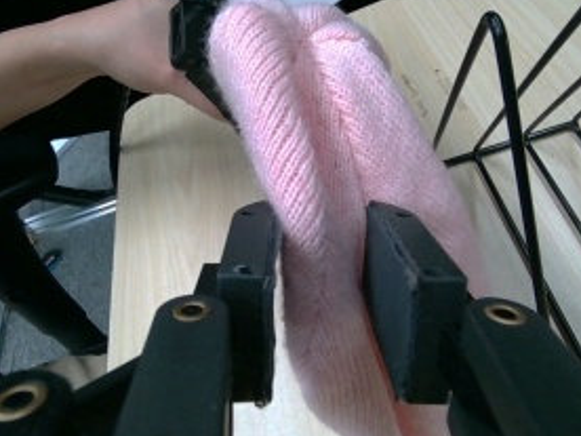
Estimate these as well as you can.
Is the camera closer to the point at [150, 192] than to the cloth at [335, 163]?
No

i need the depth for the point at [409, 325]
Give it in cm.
Roughly 7cm

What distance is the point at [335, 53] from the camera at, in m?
Roughly 0.13m

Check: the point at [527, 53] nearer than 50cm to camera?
Yes

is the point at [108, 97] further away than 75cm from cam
Yes

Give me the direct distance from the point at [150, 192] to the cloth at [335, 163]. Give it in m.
Roughly 0.28m

